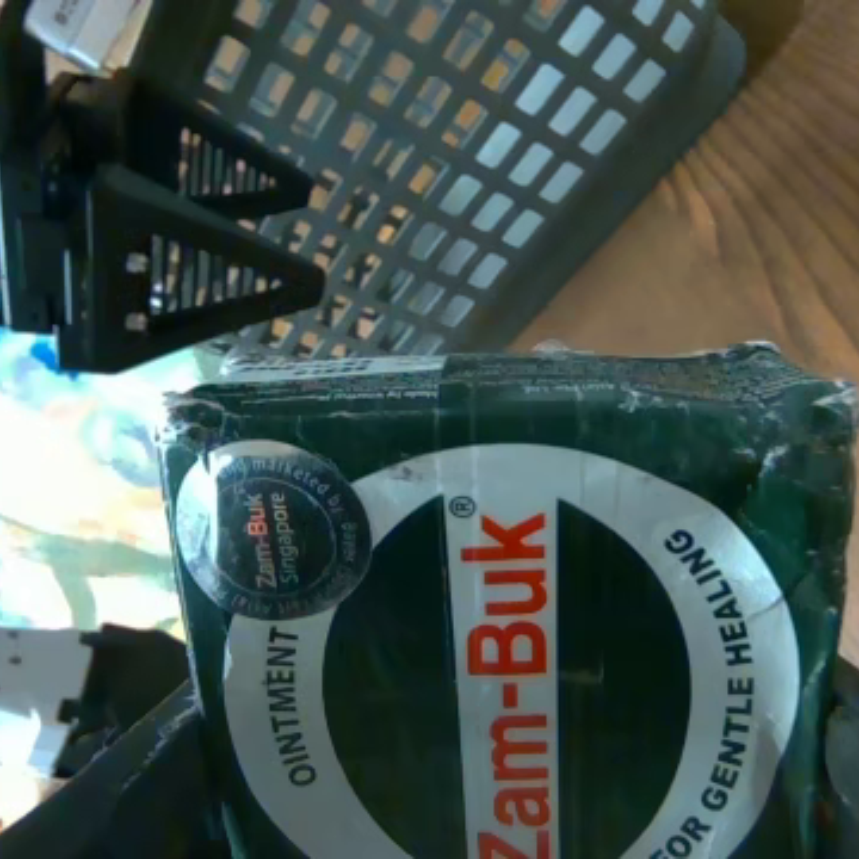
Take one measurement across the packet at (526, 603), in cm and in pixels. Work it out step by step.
Physical size ≈ 6.1 cm
Edge pixels: (185, 609), (841, 599)
Apparent size = √((841 - 185)² + (609 - 599)²) = 656 px
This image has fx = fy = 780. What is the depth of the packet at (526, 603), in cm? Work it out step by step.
Distance from the camera = focal length × physical size / apparent size = 780 × 6.1 / 656 = 7.3 cm
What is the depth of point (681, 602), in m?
0.071
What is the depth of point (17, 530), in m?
1.049
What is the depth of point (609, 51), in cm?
39.0
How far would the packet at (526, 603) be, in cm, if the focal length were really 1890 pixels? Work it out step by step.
Distance from the camera = focal length × physical size / apparent size = 1890 × 6.1 / 656 = 17.6 cm
